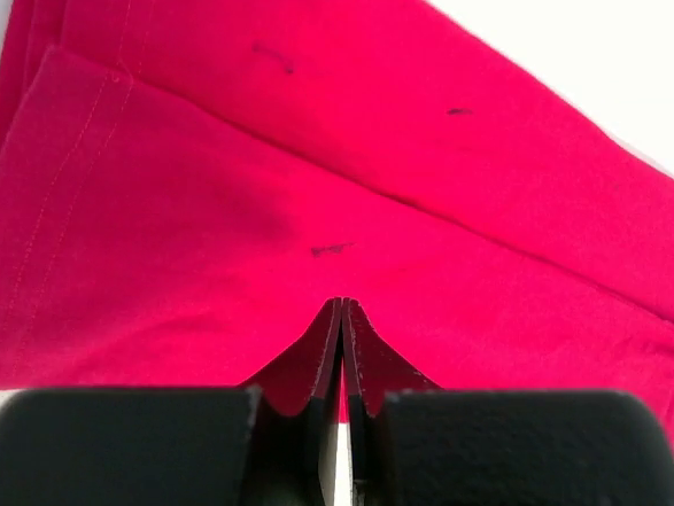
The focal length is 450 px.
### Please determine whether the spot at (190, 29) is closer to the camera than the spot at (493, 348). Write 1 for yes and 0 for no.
1

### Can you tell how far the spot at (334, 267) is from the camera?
19.7 cm

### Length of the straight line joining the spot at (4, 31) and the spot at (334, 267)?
13.5 cm

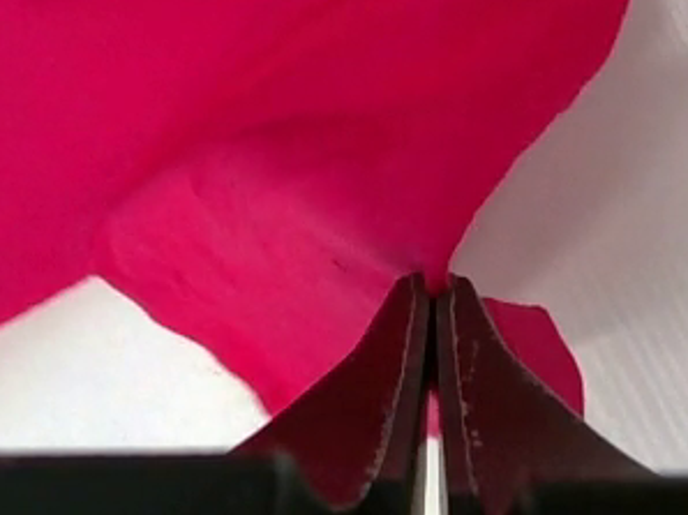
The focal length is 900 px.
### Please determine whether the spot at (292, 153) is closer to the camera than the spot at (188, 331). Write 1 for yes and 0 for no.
1

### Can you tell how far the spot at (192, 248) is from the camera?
28.9 cm

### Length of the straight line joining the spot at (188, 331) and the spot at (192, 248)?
3.4 cm

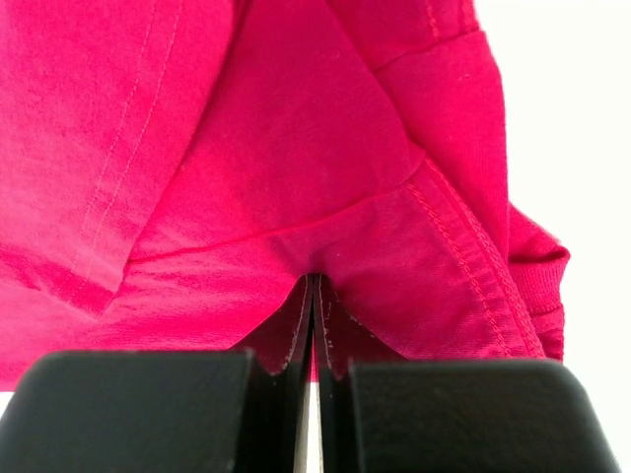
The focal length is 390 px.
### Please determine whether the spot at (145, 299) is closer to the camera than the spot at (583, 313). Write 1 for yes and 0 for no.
0

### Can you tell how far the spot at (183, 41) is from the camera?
10.2 cm

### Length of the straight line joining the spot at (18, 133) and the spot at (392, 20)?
12.4 cm

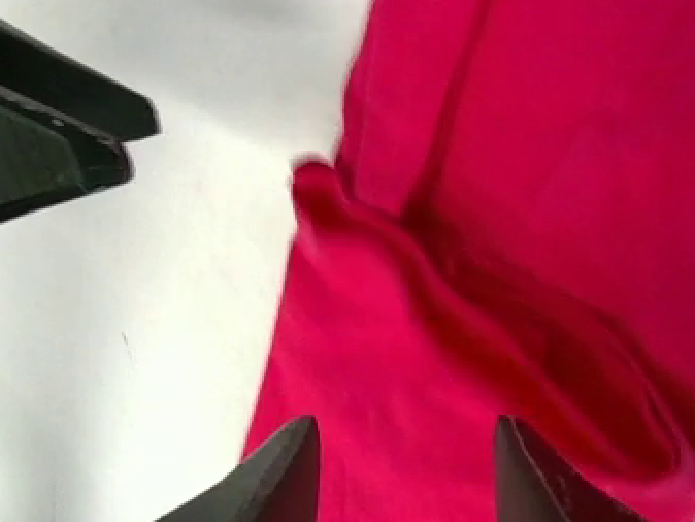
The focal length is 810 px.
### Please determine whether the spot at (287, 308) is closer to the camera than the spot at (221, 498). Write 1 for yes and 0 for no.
0

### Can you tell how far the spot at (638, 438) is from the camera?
23.8 cm

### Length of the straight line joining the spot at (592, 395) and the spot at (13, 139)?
18.5 cm

